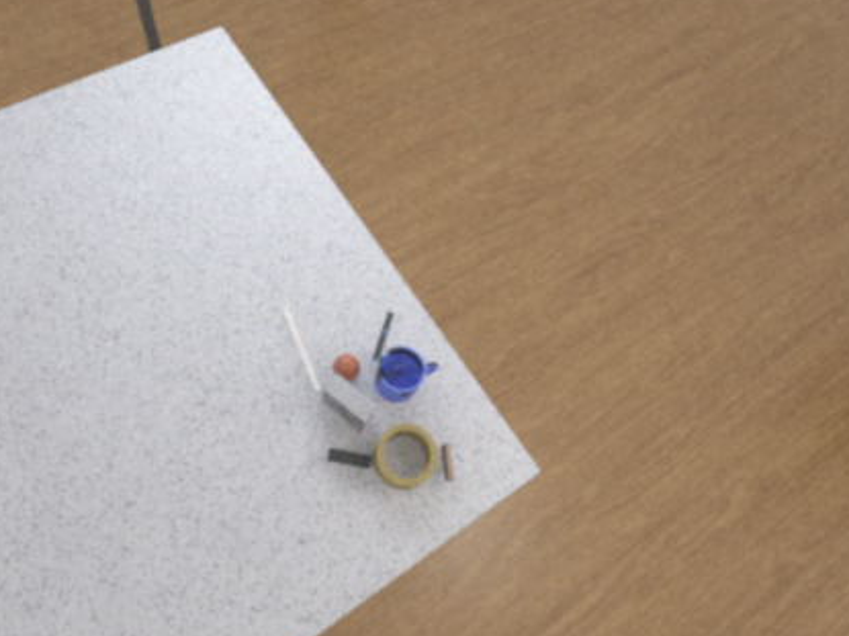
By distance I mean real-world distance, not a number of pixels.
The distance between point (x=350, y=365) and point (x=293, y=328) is 5.1 inches.
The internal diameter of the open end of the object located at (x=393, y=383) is 2.8 inches.
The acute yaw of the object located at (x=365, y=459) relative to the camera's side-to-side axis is 8 degrees.
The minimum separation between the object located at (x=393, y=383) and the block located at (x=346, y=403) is 1.3 inches.
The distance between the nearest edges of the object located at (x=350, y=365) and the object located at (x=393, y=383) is 1.0 inches.
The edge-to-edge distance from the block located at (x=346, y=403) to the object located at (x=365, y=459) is 1.5 inches.
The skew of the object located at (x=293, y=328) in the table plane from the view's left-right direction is 65 degrees.
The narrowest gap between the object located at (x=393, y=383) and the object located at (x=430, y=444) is 1.7 inches.
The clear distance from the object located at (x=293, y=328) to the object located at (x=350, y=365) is 1.2 inches.
